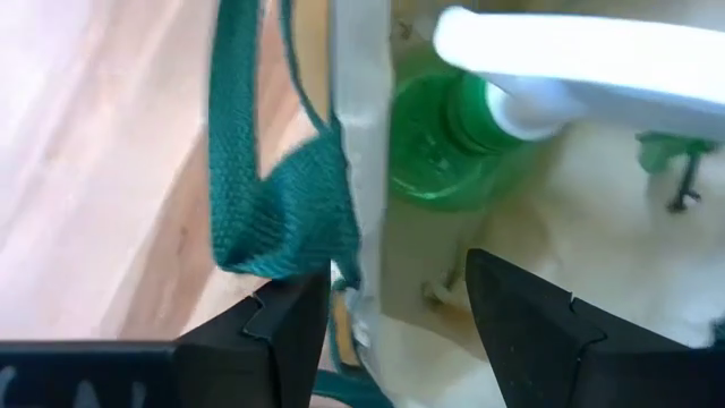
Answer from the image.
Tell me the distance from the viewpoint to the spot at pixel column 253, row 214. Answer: 8.6 cm
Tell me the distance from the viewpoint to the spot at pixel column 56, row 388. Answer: 3.6 cm
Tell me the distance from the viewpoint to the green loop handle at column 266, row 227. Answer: 8.6 cm
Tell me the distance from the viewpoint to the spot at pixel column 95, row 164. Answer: 21.1 cm
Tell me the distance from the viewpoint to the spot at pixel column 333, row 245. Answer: 9.1 cm
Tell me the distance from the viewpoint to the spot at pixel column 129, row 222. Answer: 21.3 cm
